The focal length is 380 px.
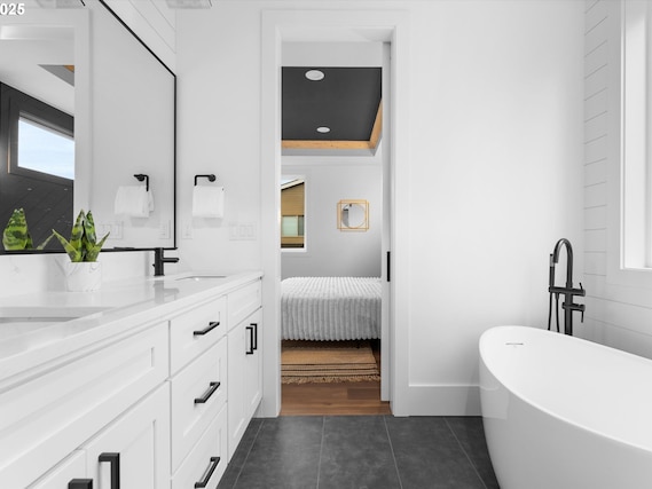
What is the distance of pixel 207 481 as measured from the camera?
1.34m

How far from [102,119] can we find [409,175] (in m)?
1.63

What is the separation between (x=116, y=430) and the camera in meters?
0.83

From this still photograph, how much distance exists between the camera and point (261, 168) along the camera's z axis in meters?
2.36

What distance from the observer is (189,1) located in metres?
1.83

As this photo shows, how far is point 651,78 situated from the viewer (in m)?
1.96

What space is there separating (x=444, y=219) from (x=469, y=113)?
2.22 ft

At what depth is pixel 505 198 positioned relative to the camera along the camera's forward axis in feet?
7.71

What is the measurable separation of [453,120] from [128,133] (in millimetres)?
1827

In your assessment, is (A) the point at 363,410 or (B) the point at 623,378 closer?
(B) the point at 623,378

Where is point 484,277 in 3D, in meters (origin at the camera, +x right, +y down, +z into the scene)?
(1.00, 0.21, 2.35)

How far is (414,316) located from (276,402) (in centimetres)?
99

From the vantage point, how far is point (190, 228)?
239 cm

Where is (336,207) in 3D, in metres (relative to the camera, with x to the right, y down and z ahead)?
(0.19, -0.63, 6.53)

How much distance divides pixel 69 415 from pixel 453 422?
2.12 metres

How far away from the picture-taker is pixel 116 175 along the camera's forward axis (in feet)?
5.88

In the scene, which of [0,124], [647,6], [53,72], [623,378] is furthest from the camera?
[647,6]

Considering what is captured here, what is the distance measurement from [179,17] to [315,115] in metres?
2.44

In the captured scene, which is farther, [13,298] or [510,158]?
[510,158]

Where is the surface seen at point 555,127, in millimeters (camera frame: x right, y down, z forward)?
(1443, -735, 2342)

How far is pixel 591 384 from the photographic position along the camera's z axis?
1.78m

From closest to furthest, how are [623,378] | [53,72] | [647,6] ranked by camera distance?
[53,72], [623,378], [647,6]

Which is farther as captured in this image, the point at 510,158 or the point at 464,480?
the point at 510,158
